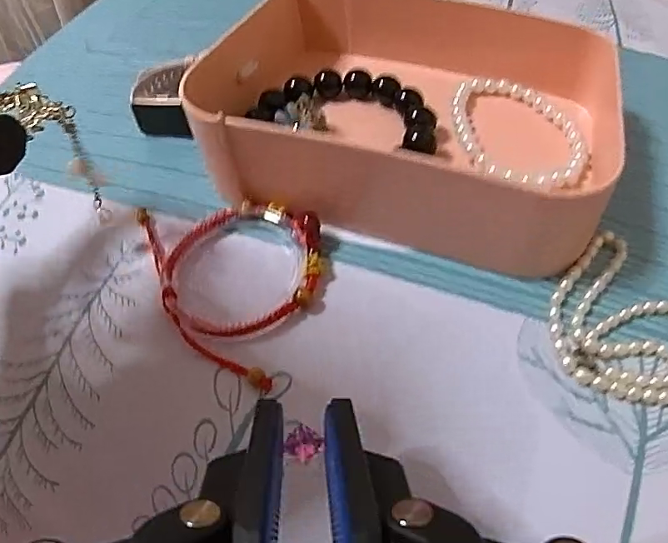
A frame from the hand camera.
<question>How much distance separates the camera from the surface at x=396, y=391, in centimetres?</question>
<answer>approximately 16.1 centimetres</answer>
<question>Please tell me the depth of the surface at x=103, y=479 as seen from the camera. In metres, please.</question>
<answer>approximately 0.149 metres</answer>
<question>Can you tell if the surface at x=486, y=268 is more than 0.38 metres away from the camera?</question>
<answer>no</answer>
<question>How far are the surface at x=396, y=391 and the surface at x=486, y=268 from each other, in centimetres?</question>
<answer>approximately 5.9 centimetres</answer>
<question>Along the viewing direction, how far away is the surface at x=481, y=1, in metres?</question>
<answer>approximately 0.316 metres</answer>
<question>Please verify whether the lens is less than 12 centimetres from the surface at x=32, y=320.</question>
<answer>no</answer>
